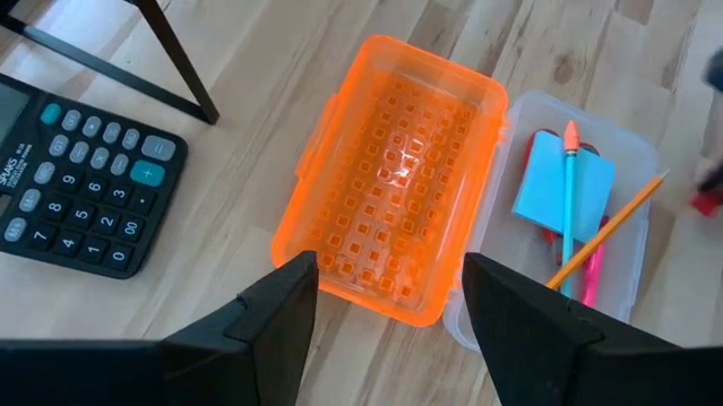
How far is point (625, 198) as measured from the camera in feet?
1.078

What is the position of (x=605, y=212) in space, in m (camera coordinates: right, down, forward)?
(0.221, 0.008, 0.326)

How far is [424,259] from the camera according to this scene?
306 mm

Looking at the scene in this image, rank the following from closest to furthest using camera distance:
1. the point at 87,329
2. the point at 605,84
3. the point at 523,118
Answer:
the point at 87,329
the point at 523,118
the point at 605,84

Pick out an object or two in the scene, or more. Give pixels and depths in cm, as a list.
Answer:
- orange lid (398,175): 32.1 cm

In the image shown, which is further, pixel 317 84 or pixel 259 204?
pixel 317 84

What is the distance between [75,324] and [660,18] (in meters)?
0.627

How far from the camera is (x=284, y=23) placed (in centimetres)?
34.7

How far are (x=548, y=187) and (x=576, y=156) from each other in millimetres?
36

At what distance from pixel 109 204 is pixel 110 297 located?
71mm

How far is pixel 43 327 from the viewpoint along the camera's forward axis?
0.871 ft

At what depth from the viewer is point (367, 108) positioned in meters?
0.331

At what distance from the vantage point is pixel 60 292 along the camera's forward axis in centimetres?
27.2

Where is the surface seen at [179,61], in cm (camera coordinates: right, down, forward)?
(-11.4, -8.9, 23.0)

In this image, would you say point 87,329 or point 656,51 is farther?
point 656,51

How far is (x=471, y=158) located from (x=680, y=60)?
27.7 centimetres

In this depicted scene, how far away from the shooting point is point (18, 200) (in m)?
0.263

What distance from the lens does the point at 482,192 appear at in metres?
0.285
